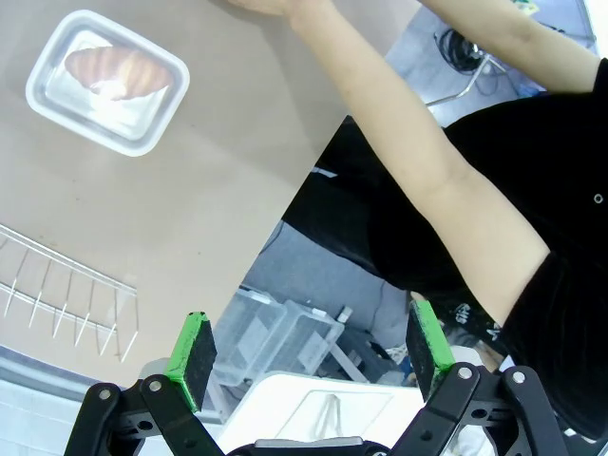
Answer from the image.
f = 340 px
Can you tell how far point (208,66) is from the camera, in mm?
Around 431 millimetres
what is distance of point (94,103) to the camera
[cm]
Around 37.3 centimetres
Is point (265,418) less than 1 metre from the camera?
Yes
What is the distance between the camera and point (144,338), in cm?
Around 53.2 centimetres
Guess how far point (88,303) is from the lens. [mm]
Around 461 millimetres
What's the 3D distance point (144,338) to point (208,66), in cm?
Around 44.6 centimetres
